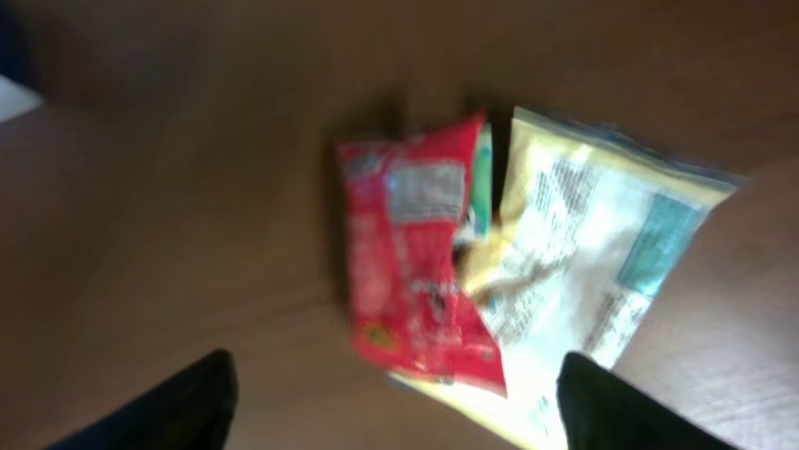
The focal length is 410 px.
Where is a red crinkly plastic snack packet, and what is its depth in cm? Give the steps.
Location: (420, 333)
Endpoints: (410, 137), (430, 378)
Size in pixels = √((430 - 410)² + (378 - 137)²) = 242 px
True size ≈ 14.1 cm
Depth = focal length · true size / size in pixels = 410 · 14.1 / 242 = 23.9 cm
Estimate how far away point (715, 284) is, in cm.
26.9
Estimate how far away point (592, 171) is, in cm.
23.3
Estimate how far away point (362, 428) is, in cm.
31.5
